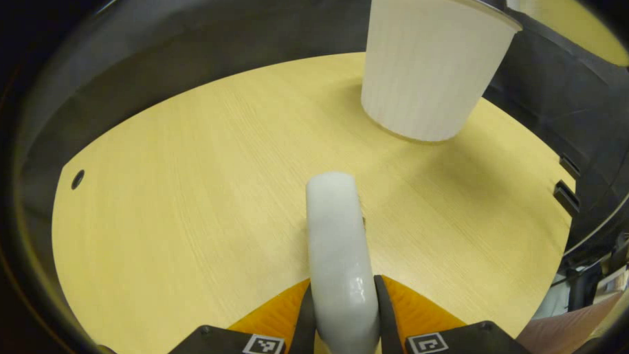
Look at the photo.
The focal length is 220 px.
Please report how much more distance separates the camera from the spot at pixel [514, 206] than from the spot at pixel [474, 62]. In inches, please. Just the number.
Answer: 2.4
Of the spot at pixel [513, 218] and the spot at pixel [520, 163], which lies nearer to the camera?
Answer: spot at pixel [513, 218]
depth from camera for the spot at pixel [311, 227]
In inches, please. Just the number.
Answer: 5.7
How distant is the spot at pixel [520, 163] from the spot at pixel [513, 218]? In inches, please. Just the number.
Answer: 7.6
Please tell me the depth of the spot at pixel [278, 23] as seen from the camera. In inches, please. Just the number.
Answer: 17.8
